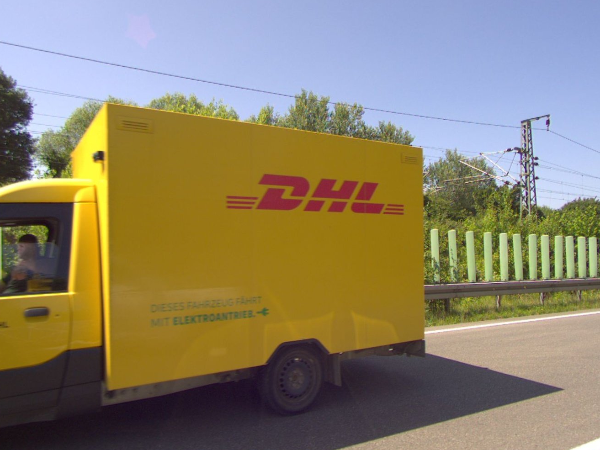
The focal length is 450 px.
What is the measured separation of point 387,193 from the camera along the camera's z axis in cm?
461

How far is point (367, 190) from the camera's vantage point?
4.45 metres

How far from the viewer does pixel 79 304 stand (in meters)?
3.09

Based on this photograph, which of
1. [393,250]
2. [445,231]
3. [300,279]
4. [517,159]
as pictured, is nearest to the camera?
[300,279]

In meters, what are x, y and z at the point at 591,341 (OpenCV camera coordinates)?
(4.71, 1.82, 7.51)

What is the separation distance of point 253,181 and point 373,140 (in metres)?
1.39

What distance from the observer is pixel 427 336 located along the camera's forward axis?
16.6ft

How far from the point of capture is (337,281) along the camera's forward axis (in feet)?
13.9

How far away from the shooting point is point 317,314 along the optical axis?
160 inches

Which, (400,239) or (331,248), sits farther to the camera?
(400,239)

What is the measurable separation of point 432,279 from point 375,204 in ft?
3.65

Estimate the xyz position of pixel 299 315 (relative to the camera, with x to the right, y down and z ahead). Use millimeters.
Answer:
(-11, 768, 3973)

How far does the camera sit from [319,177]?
4.15m

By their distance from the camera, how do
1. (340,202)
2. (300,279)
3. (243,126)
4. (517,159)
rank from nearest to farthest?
(243,126)
(300,279)
(340,202)
(517,159)

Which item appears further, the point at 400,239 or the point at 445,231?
the point at 445,231

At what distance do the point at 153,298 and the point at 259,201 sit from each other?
1141mm

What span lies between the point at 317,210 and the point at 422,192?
4.54ft

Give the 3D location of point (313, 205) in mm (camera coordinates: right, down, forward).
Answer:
(117, -168, 4083)

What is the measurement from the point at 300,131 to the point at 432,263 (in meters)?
2.06

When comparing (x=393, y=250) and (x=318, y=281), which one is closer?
(x=318, y=281)

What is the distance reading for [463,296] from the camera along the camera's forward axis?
204 inches

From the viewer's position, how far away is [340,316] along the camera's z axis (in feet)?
13.9

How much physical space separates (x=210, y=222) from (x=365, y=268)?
1.58 m
